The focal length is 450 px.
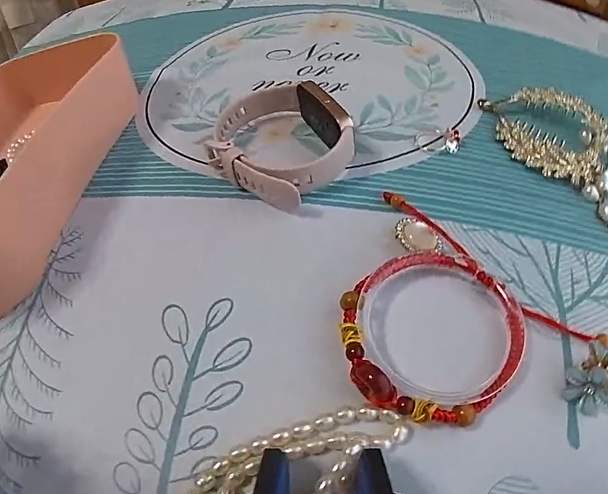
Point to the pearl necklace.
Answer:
(341,471)

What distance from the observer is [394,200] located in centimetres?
18.4

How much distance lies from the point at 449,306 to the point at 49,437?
155mm

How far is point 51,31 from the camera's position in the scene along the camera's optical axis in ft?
1.352

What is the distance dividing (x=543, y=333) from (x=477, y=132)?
0.381ft

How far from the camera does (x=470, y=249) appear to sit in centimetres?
16.8

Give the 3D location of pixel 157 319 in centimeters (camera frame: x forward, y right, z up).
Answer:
(15.9, -5.5, -2.6)

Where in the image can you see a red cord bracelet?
(438, 337)

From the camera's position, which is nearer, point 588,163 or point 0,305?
point 0,305

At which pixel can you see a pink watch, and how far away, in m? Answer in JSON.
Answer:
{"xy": [293, 149], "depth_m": 0.212}

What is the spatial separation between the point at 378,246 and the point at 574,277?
0.083 metres

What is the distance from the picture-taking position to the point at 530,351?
0.140m

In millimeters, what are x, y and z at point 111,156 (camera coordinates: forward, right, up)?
(228, -105, 55)

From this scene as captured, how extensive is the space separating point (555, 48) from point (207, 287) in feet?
1.059

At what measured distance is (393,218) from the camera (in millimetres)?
180

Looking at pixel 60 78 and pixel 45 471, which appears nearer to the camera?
pixel 45 471

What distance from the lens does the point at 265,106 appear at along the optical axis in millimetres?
222

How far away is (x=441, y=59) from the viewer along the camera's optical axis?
10.51 inches

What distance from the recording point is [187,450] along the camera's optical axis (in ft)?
0.420

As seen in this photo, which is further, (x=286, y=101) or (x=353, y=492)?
(x=286, y=101)
